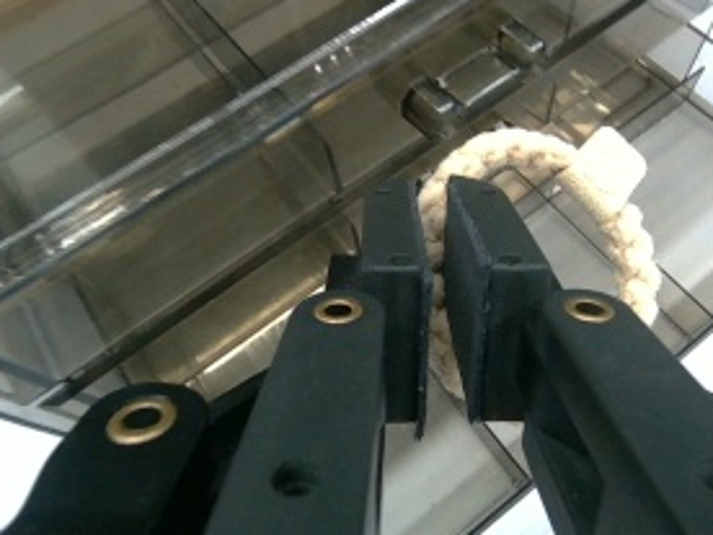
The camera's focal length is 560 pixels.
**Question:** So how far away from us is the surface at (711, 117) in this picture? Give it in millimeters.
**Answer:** 203 mm.

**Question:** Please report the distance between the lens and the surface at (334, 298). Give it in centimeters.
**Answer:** 8 cm.

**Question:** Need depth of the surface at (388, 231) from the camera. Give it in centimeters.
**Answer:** 9 cm.

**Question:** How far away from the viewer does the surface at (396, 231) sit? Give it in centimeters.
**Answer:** 9 cm.

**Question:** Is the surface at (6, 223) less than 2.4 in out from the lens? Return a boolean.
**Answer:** False

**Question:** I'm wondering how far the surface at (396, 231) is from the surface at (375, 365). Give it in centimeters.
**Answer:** 3 cm.

